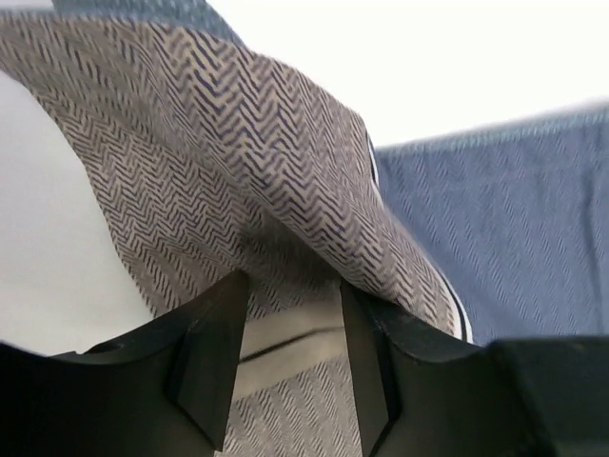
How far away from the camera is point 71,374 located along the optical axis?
44mm

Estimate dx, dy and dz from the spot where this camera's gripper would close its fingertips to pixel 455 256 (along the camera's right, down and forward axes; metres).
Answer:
(0.070, -0.006, 0.011)

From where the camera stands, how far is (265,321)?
15.2 cm

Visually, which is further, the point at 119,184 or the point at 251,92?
the point at 119,184

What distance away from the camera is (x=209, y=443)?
9.6 centimetres

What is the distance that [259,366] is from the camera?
0.156 meters

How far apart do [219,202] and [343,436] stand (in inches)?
4.87

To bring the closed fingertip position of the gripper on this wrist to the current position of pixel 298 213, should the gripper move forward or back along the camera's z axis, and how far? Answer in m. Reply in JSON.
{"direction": "back", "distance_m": 0.044}

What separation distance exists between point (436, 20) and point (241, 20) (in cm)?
7.3

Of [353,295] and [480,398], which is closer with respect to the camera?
[480,398]

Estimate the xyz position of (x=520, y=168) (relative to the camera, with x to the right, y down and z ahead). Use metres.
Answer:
(0.091, -0.028, 0.157)

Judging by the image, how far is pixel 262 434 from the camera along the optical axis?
16.0 centimetres

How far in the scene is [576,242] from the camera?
17.0 cm

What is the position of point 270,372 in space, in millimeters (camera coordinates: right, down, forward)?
(-15, 59, 157)

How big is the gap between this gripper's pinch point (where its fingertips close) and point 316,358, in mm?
41

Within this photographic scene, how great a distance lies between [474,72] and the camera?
14.7 cm

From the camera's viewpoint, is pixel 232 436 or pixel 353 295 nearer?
pixel 353 295

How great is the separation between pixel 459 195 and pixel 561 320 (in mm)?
88

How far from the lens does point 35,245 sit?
0.129 metres

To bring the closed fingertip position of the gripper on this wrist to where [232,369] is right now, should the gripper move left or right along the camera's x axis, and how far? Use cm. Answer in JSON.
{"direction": "left", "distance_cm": 1.9}

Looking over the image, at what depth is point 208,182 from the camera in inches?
5.05

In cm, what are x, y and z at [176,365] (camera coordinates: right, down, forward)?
(-2.6, 2.6, 7.2)

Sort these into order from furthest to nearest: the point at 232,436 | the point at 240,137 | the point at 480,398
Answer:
the point at 232,436
the point at 240,137
the point at 480,398

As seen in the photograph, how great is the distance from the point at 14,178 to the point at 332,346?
0.135 metres

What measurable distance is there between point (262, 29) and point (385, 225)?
8.1 centimetres

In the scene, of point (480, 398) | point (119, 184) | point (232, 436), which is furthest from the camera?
point (232, 436)

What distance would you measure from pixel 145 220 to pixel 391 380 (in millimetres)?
104
